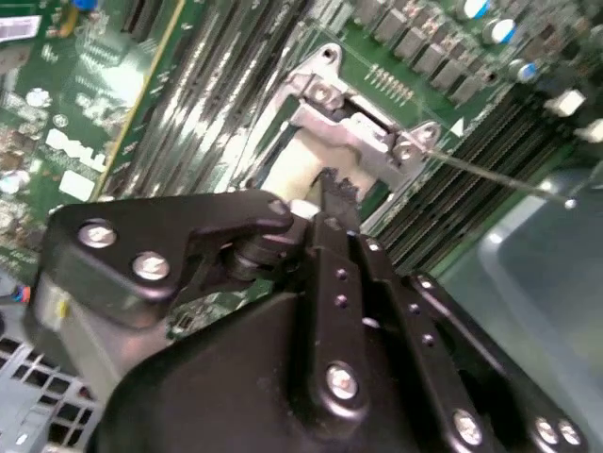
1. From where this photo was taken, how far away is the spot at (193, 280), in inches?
Estimated at 3.8 in.
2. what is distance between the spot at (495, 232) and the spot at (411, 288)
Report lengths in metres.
Just about 0.103 m.
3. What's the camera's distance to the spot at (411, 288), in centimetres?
Somewhere near 11.5 cm.
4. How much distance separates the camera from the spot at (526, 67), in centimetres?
Roughly 14.6 cm from the viewpoint.
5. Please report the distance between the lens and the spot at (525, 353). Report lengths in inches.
Roughly 5.9 in from the viewpoint.
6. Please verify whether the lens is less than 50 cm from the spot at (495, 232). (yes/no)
Yes
